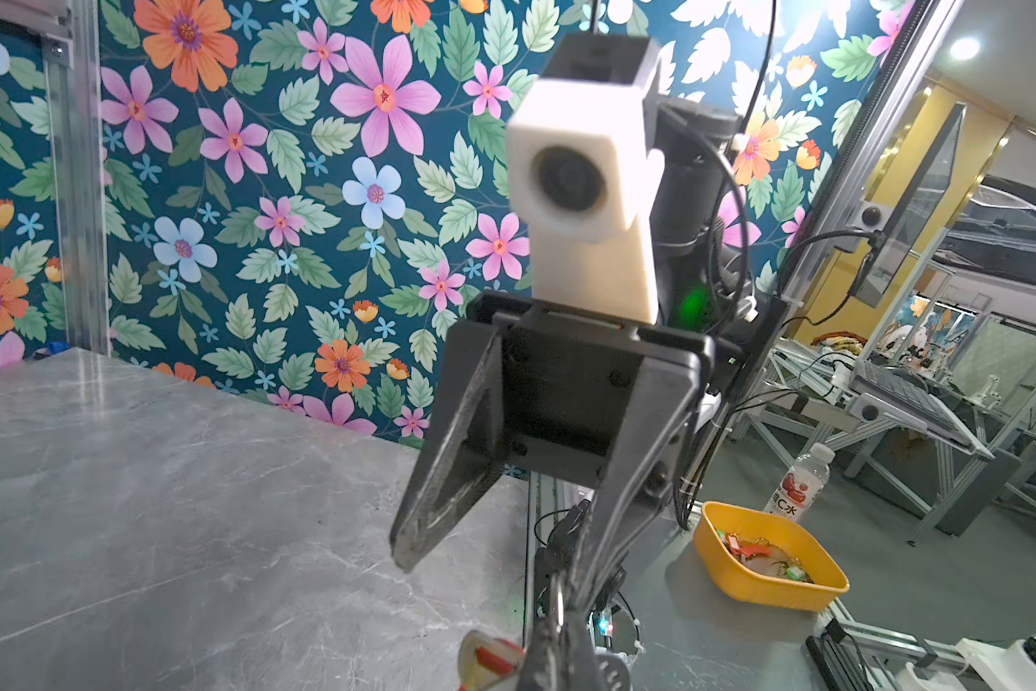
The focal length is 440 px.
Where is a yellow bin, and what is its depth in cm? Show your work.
Location: (756, 588)
Endpoints: (694, 543), (846, 578)
Span in the image = sqrt((846 - 694)^2 + (578 - 543)^2) = 156 px
True span: about 25.9 cm
Depth = focal length * true span / span in the image = 440 * 25.9 / 156 = 73.1 cm
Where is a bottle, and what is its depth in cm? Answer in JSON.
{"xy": [804, 479], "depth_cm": 85.9}
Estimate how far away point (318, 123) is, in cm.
60.5
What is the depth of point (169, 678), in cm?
36.0
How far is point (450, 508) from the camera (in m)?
0.159
